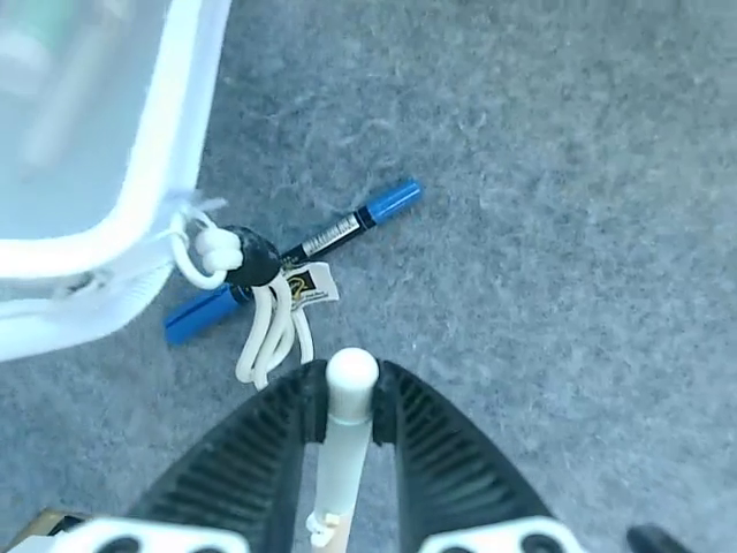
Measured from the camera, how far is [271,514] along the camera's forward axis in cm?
8.3

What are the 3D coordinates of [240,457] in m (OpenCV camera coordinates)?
(-0.026, 0.032, 0.093)

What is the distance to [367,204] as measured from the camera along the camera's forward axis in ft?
0.768

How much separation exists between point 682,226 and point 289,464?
0.672 feet

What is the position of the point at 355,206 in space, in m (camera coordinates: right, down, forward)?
(-0.013, -0.033, 0.241)

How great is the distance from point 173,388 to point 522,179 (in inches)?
7.81

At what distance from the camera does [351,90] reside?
23.6 cm

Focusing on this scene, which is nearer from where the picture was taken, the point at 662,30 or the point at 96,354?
the point at 662,30

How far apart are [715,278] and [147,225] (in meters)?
0.226

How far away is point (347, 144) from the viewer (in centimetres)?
23.9

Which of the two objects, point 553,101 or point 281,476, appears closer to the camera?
point 281,476

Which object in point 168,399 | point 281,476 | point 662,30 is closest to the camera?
point 281,476

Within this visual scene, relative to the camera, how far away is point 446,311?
0.791ft

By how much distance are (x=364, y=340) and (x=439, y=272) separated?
0.159ft

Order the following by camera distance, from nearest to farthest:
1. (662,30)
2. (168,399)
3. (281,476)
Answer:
(281,476) < (662,30) < (168,399)

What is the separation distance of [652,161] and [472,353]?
114mm

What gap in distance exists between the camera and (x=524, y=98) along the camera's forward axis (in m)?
0.228

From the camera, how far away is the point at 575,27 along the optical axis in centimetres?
22.3

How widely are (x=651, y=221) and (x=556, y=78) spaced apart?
0.075 meters

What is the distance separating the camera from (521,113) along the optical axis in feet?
0.752

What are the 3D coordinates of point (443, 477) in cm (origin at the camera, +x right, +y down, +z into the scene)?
(1.1, 3.5, 9.1)

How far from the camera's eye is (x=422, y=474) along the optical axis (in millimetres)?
93
